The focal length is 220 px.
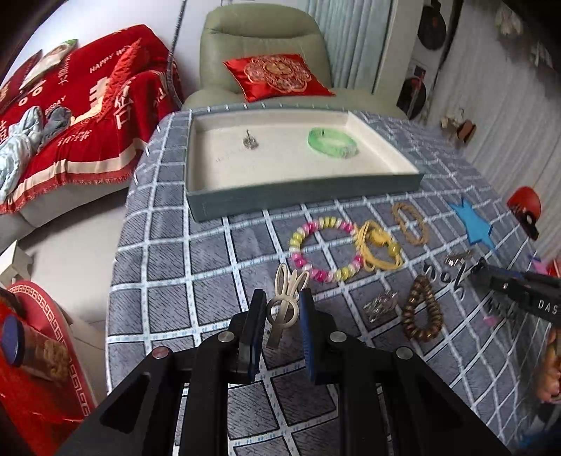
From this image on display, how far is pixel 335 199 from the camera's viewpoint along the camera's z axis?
226mm

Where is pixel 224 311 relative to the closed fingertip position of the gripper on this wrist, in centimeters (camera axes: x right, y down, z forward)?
(-4.2, 1.7, 1.6)

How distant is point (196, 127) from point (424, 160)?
425 mm

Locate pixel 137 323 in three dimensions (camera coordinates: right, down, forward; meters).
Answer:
(-0.109, 0.062, 0.126)

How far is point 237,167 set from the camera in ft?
0.798

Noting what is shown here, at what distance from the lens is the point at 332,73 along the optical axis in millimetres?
1082

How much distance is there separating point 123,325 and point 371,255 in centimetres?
20.7

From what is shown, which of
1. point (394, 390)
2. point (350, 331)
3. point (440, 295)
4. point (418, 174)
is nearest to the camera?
point (394, 390)

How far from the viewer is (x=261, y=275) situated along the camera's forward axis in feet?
0.543

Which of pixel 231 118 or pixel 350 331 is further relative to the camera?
pixel 231 118

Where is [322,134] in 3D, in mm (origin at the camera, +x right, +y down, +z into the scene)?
(63, -170, 316)

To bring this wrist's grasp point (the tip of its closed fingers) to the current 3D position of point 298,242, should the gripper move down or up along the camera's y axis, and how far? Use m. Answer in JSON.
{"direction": "up", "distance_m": 0.033}

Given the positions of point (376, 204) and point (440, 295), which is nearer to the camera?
point (440, 295)

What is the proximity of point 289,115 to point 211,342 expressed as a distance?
1.195ft

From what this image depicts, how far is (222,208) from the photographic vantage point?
0.612 feet

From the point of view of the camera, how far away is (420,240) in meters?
0.206

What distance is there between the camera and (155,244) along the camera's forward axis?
6.70 inches

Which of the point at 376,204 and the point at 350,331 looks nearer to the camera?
the point at 350,331

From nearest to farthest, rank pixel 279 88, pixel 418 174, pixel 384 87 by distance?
pixel 418 174 → pixel 279 88 → pixel 384 87

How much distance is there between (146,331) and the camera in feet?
0.411

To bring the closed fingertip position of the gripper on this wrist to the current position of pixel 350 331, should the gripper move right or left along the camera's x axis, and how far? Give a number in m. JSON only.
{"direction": "right", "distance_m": 0.050}

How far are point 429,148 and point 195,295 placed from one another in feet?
1.830

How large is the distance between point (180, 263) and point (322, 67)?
1.407 meters

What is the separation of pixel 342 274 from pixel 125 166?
2.809ft

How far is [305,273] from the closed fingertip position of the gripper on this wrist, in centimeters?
2.1

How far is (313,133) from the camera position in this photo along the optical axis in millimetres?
301

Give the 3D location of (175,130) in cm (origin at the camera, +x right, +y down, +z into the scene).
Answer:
(-18.4, -18.8, 30.4)
